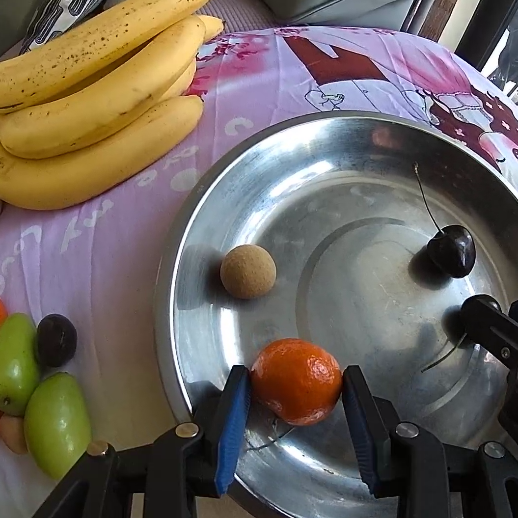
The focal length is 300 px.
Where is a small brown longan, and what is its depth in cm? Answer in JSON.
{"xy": [247, 271], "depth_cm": 13.2}
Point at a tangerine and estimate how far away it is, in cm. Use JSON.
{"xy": [296, 379], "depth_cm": 10.6}
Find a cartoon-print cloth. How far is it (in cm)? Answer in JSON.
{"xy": [86, 262], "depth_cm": 14.5}
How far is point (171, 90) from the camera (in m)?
0.16
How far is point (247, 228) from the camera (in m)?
0.15
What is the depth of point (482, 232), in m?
0.17
